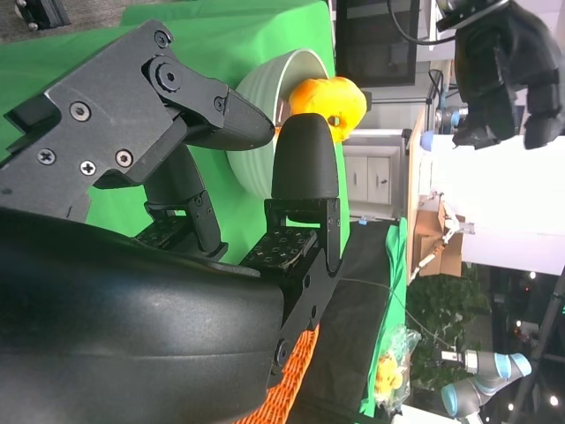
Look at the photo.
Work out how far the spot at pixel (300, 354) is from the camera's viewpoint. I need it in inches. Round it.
19 in.
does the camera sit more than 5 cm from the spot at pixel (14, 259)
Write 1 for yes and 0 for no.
1
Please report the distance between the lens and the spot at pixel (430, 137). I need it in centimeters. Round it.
Depth: 219 cm.
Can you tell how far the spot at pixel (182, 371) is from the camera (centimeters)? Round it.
Estimated at 8 cm.
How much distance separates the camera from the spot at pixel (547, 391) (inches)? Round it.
Around 180 in.
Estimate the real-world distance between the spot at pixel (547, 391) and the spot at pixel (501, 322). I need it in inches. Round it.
~38 in
